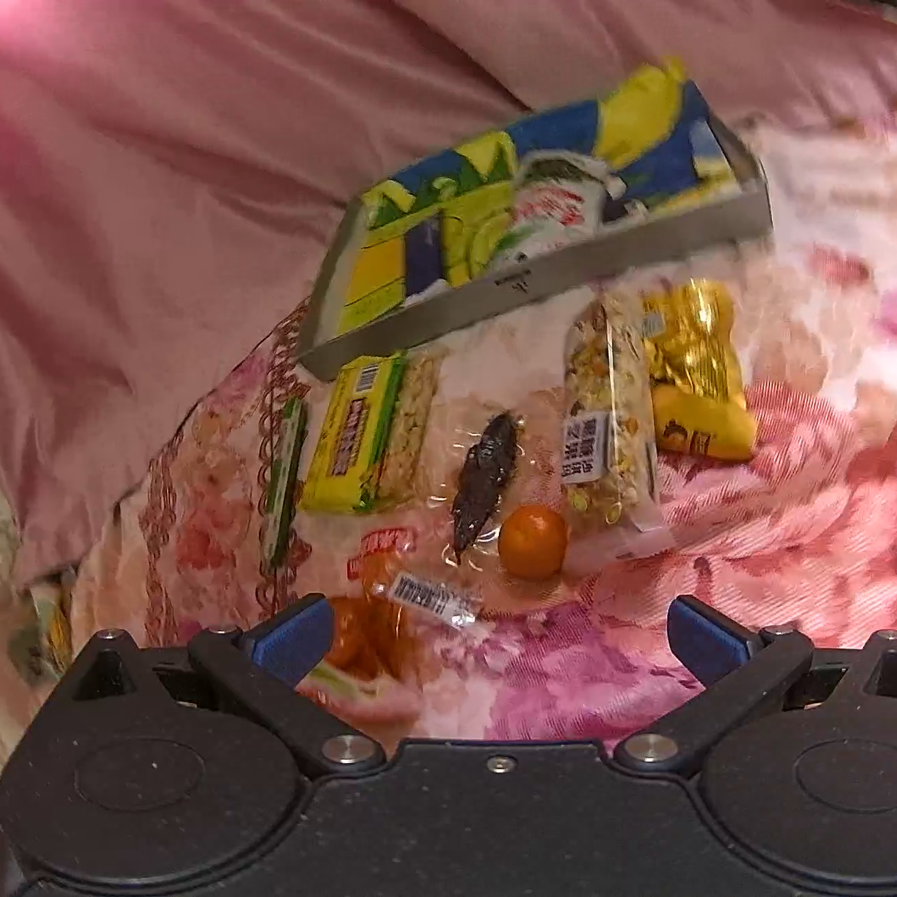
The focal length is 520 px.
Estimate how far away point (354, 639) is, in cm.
25.4
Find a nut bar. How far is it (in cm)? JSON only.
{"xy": [609, 427], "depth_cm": 21.4}
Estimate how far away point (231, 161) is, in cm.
41.8
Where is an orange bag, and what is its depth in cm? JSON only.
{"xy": [371, 635], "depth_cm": 25.5}
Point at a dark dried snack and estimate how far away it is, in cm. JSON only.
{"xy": [484, 475], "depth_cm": 27.1}
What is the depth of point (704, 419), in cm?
21.8
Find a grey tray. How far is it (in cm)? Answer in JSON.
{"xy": [426, 314], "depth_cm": 32.8}
